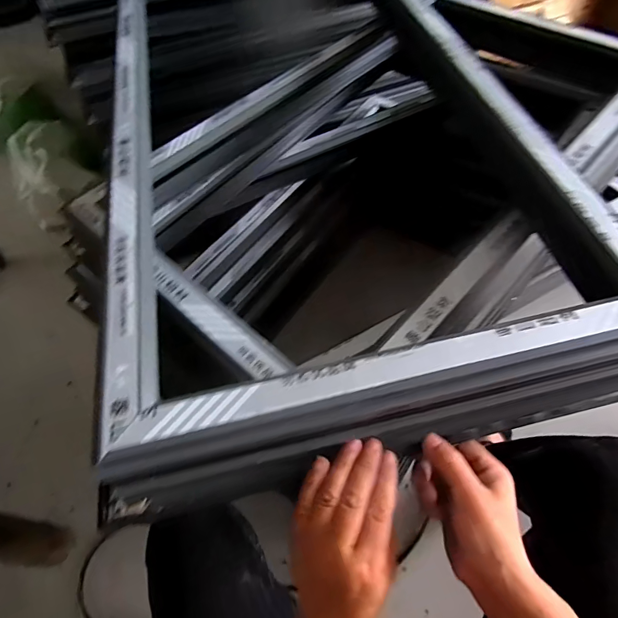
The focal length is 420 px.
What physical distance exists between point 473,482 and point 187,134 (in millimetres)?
592

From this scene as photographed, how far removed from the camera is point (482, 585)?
0.31 metres

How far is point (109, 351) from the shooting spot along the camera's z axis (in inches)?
13.62

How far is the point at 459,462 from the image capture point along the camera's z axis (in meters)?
0.33

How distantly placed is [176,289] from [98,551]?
751mm

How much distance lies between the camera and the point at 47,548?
32.33 inches

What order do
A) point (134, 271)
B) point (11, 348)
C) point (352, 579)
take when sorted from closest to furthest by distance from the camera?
point (352, 579) → point (134, 271) → point (11, 348)

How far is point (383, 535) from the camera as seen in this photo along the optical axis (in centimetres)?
30.9

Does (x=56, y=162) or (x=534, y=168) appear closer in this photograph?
(x=534, y=168)

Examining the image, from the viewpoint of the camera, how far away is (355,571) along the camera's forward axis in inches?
11.71

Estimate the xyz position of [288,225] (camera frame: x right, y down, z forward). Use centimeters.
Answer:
(-5.0, -19.8, 101.0)

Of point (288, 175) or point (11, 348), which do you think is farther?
point (11, 348)

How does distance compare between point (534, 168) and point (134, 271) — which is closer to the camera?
point (134, 271)

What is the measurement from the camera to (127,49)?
62.5 centimetres

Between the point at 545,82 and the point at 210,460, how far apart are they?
34.52 inches

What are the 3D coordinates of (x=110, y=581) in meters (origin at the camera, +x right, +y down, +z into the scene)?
(-0.423, 0.583, 0.865)

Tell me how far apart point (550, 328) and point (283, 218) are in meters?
0.73

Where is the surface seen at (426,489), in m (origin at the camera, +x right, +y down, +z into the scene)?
(0.101, 0.156, 0.350)

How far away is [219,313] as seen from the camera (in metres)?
0.46

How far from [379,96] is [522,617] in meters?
1.07

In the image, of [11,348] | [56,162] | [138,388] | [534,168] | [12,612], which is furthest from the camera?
[56,162]

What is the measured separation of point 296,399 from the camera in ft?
1.03

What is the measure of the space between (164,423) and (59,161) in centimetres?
137.2
